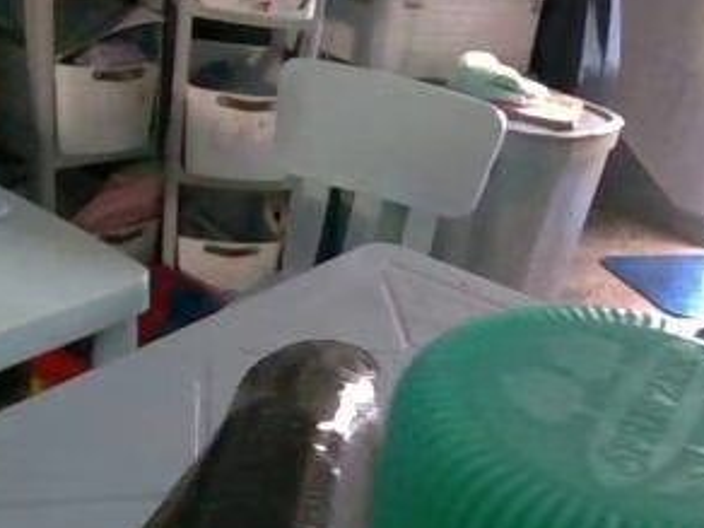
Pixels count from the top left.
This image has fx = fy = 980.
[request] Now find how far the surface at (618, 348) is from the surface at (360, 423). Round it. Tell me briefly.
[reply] They're about 2 cm apart.
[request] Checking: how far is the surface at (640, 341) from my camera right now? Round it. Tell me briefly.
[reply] Approximately 7 cm.
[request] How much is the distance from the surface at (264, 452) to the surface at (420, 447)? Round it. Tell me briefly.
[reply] Approximately 1 cm.
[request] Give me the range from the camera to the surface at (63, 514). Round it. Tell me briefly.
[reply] About 37 cm from the camera.
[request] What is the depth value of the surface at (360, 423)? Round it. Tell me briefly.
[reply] It's about 7 cm away.
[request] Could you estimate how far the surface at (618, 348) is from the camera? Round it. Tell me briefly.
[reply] That's 7 cm.
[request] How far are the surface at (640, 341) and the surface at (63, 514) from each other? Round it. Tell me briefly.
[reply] Somewhere around 33 cm.
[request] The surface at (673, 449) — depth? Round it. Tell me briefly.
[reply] Close to 6 cm.
